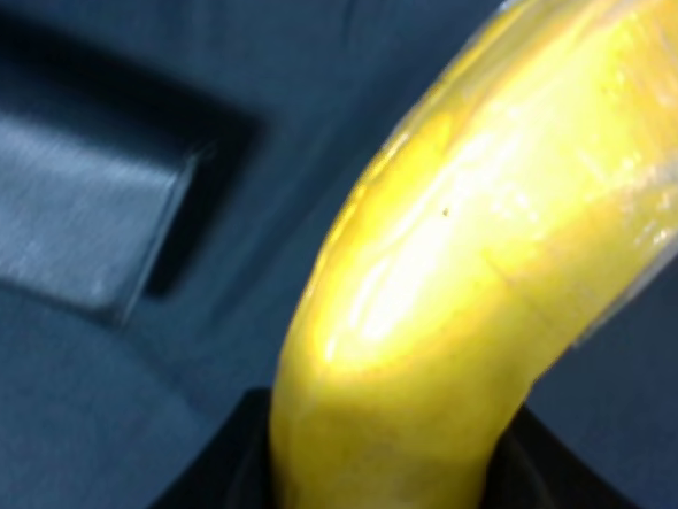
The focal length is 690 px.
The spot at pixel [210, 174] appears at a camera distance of 240 mm.
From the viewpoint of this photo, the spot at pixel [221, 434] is 110 mm away.
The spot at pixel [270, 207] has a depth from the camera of 242 mm.
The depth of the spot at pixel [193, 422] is 255 mm.
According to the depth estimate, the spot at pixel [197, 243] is 244 mm from the camera.
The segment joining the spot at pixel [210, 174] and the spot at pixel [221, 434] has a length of 144 mm.
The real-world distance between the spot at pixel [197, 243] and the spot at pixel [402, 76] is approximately 91 mm.
